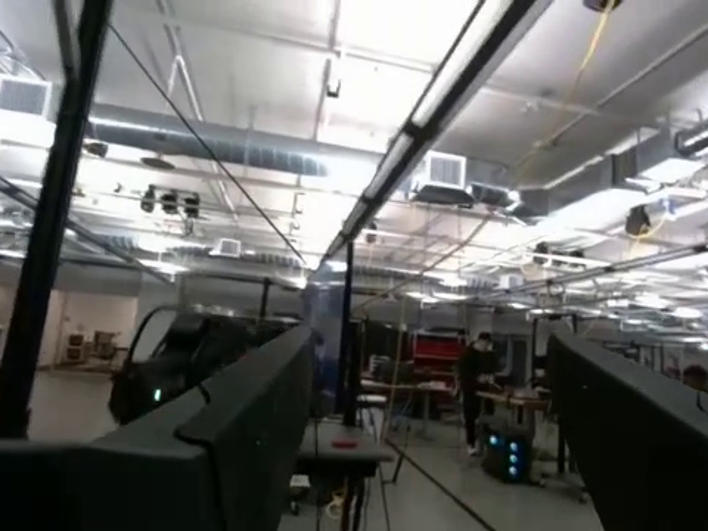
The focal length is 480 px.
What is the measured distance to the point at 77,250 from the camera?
5.401 m

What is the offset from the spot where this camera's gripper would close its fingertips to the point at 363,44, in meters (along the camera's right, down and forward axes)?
(0.044, -1.362, 2.816)

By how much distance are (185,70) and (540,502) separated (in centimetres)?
457.1

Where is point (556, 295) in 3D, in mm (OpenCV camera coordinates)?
(2431, 362, 5576)

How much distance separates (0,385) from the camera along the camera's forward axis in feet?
2.385

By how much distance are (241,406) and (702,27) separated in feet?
10.812

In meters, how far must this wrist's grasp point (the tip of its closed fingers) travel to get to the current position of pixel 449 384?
5.845

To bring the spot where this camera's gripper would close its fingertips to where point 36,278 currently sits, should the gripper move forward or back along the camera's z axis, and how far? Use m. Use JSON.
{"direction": "forward", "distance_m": 0.636}

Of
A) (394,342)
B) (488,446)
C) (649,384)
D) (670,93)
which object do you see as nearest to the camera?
(649,384)

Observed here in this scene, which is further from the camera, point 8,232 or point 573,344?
point 8,232

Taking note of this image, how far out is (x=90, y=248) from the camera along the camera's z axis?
5432mm

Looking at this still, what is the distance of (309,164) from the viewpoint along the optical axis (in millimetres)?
3698

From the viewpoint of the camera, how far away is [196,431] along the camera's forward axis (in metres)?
0.062

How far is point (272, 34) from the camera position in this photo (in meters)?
2.916

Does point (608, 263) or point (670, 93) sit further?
point (608, 263)

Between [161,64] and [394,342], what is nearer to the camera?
[161,64]

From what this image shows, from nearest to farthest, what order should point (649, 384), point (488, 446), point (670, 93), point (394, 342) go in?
point (649, 384)
point (670, 93)
point (488, 446)
point (394, 342)

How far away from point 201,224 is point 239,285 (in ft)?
2.747

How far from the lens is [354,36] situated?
112.16 inches

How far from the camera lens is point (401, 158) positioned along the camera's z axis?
2708mm

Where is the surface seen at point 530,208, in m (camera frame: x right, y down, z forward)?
(1.785, -0.574, 4.734)

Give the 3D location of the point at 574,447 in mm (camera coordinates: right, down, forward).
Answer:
(42, 35, 89)

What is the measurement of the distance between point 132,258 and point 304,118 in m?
2.924

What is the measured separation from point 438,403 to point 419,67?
13.967 feet

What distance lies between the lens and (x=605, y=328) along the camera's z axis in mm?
5341

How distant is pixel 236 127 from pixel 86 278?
268.2 cm

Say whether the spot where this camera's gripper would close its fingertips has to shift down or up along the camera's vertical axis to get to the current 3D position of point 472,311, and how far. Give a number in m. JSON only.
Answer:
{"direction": "down", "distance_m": 0.548}
